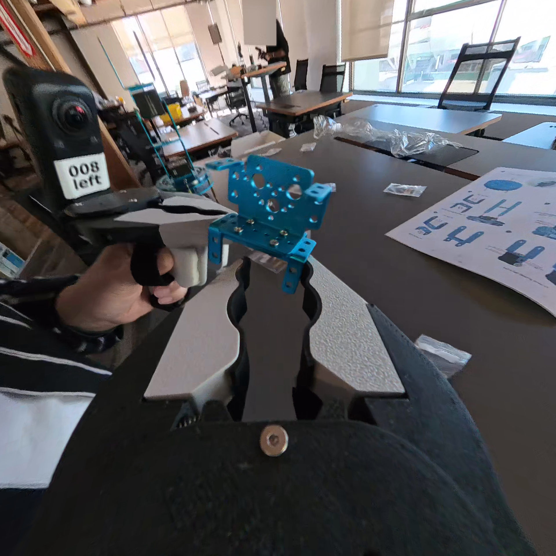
From where this photo was taken, how far away is the point at [25, 226]?
Answer:
About 3.23 m
The point at [266, 275] — depth?
Answer:
About 0.35 m
depth of the point at [437, 298]
Answer:
About 0.26 m
